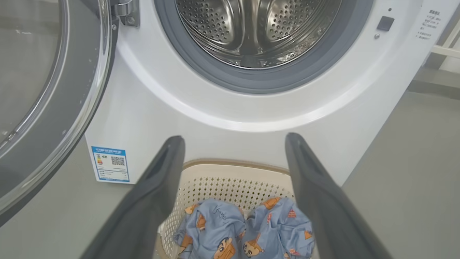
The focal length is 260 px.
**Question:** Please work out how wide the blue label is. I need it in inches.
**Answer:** Roughly 2.8 inches

